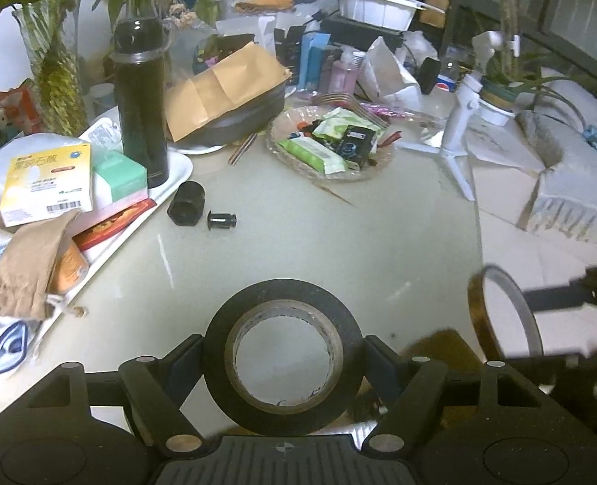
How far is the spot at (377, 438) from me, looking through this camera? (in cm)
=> About 6.0cm.
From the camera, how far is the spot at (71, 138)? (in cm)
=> Maybe 37.6cm.
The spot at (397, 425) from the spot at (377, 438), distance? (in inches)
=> 0.3in or so.
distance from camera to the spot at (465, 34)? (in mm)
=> Its depth is about 1246mm.
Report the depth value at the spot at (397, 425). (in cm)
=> I'd say 6.4cm.
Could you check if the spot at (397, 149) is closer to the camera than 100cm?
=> yes
